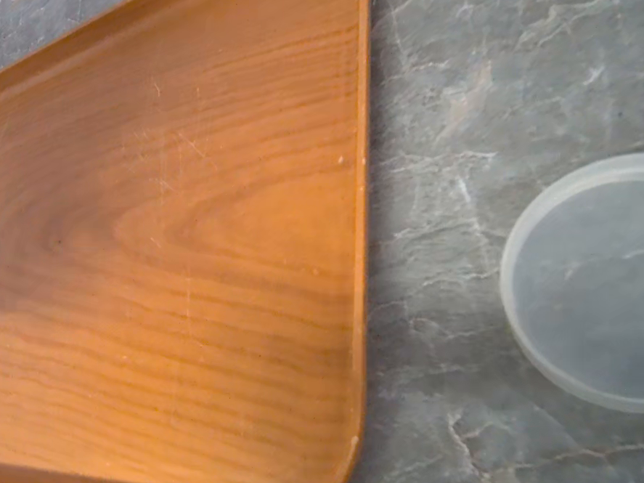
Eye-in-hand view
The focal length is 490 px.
| the wooden tray @ (181, 221) or the surface at (573, 428) in front | the surface at (573, 428) |
| the surface at (604, 117) or the surface at (6, 14) in front | the surface at (604, 117) |
| the surface at (27, 90) or the surface at (183, 216) in front | the surface at (183, 216) |
| the surface at (311, 151) or the surface at (115, 12) in front | the surface at (311, 151) |
